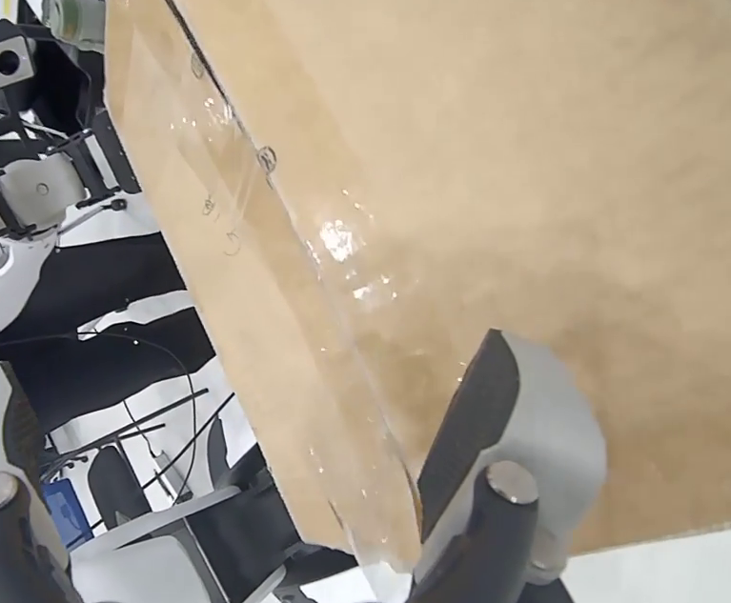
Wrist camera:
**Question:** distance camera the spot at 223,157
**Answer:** The spot at 223,157 sits about 0.205 metres away.

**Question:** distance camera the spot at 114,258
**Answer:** The spot at 114,258 sits about 0.820 metres away.

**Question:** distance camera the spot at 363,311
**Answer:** The spot at 363,311 sits about 0.175 metres away.

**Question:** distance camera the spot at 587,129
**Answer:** The spot at 587,129 sits about 0.125 metres away.

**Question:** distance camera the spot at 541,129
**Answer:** The spot at 541,129 sits about 0.130 metres away.

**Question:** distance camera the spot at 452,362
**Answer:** The spot at 452,362 sits about 0.159 metres away.

